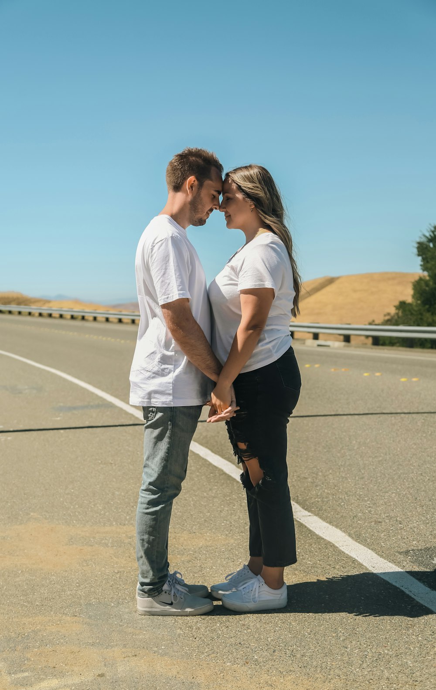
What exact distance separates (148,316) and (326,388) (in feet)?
26.2

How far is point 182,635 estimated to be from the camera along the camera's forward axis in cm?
309

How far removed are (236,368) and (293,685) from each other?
4.23 feet

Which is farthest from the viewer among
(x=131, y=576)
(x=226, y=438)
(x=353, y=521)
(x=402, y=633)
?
(x=226, y=438)

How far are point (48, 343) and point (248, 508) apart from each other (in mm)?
17184

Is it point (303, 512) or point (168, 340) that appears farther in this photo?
point (303, 512)

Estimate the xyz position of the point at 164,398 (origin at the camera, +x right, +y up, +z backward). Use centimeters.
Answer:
(-24, -24, -317)

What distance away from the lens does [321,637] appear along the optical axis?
3.04 metres

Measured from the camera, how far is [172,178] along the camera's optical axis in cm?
319

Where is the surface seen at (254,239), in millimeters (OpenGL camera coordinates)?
(167, 475, -3156)

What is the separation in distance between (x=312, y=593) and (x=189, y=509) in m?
1.55

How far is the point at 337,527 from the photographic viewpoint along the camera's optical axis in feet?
14.8

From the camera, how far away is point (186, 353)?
3109 millimetres

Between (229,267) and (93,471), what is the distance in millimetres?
3310

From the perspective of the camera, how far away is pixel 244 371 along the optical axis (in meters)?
3.21

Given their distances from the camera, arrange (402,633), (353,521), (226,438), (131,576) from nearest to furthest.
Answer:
(402,633), (131,576), (353,521), (226,438)

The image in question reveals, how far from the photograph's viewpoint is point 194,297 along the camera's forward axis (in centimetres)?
320

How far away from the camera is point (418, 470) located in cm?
594

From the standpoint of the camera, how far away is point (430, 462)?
621 cm

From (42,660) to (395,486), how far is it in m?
3.37

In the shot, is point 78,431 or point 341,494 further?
point 78,431

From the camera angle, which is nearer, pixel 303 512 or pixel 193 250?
pixel 193 250

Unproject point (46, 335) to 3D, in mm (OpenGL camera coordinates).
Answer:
(-5767, 309, -23531)
